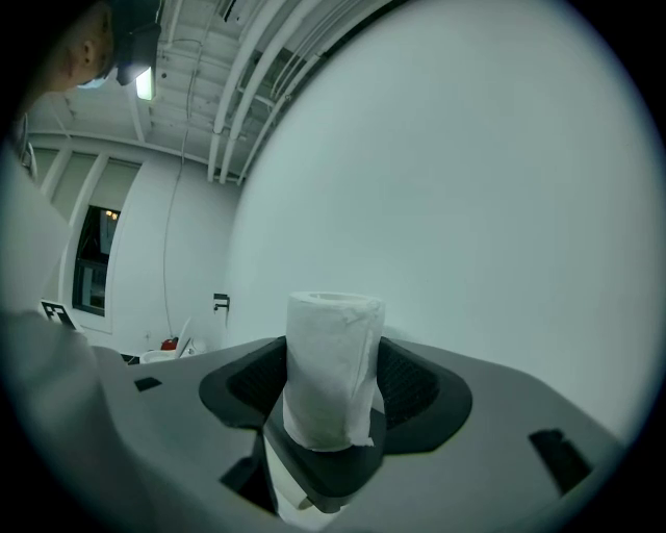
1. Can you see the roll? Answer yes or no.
Yes
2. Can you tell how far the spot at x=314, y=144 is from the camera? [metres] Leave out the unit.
0.322
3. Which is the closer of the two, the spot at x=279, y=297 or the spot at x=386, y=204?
spot at x=386, y=204
